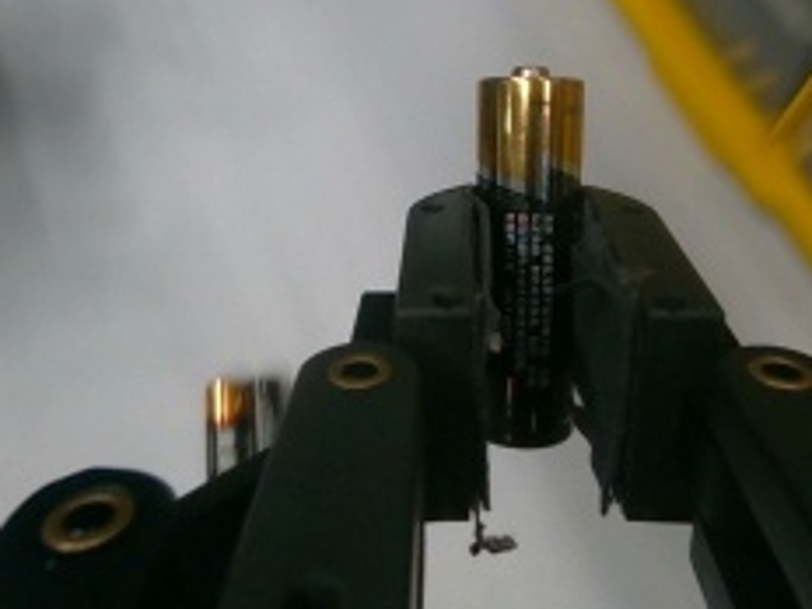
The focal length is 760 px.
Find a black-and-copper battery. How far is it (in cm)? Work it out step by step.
Position in the image: (530, 103)
Endpoints: (519, 446), (533, 68)
Size in pixels = sqrt((533 - 519)^2 + (446 - 68)^2) = 378 px
True size ≈ 4.7 cm
Depth = focal length * true size / size in pixels = 760 * 4.7 / 378 = 9.4 cm
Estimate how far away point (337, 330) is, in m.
0.292
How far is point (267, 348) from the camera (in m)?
0.290
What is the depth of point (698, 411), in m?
0.072
